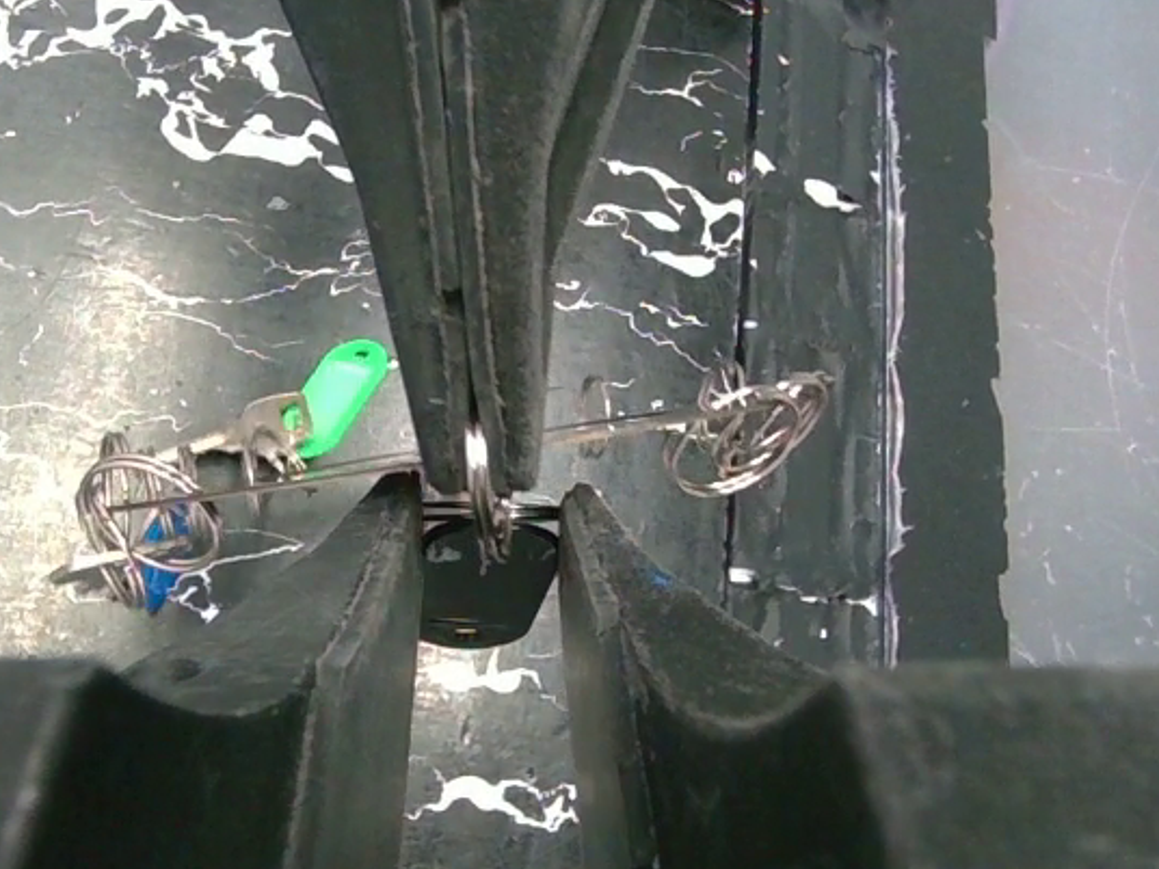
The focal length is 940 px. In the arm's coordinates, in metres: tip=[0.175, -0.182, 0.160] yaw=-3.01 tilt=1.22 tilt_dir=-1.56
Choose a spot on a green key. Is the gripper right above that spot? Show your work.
Green key: pixel (351, 368)
Spot straight below the gripper: (343, 593)
Gap right in the picture ≈ -0.002 m
Gap up in the picture ≈ 0.068 m
Picture right, in the arm's axes = (cos(yaw), sin(yaw)) = (cos(-3.01), sin(-3.01)) = (-0.991, -0.131)
Picture up, in the arm's axes = (-sin(yaw), cos(yaw)) = (0.131, -0.991)
Move = gap right × picture right + gap up × picture up = -0.002 × (-0.991, -0.131) + 0.068 × (0.131, -0.991) = (0.011, -0.067) m
Target = tip + move = (0.175, -0.182) + (0.011, -0.067) = (0.186, -0.249) m
Distance to move = √(0.011² + (-0.067)²) = 0.068 m
Lined up (within 0.02 m)? 0.068 ≥ 0.02, so no
